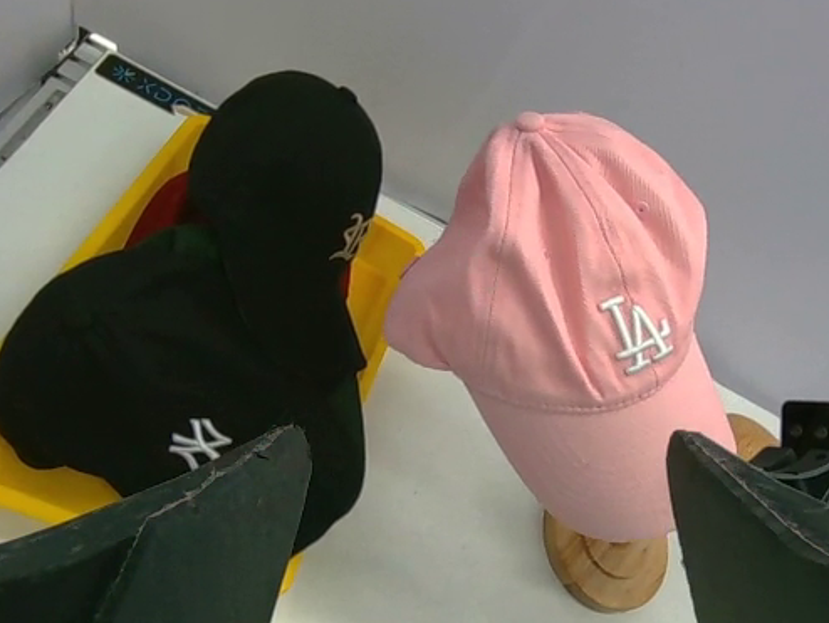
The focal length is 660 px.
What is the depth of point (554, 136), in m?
0.323
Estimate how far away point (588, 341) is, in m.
0.308
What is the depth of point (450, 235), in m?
0.321
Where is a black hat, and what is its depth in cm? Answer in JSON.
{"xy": [284, 163], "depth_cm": 46.6}
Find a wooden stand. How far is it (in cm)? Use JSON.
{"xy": [613, 578], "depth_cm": 67.3}
